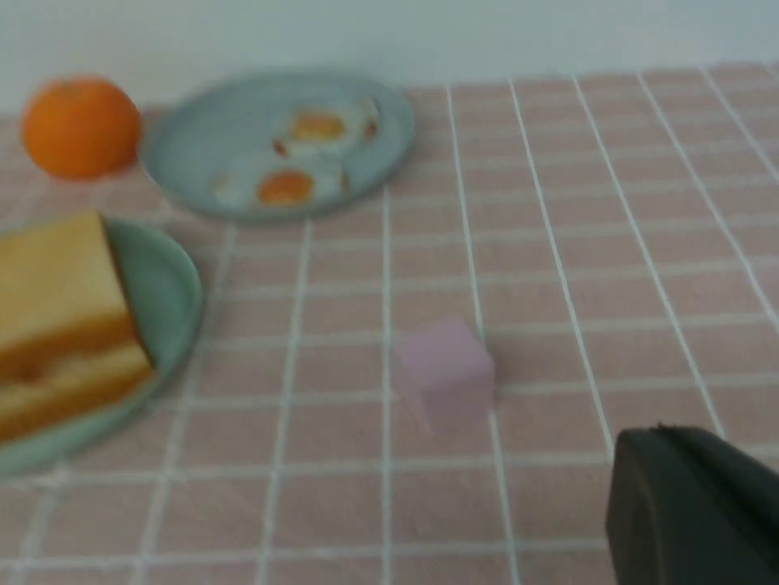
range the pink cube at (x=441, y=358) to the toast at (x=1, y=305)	8 inches
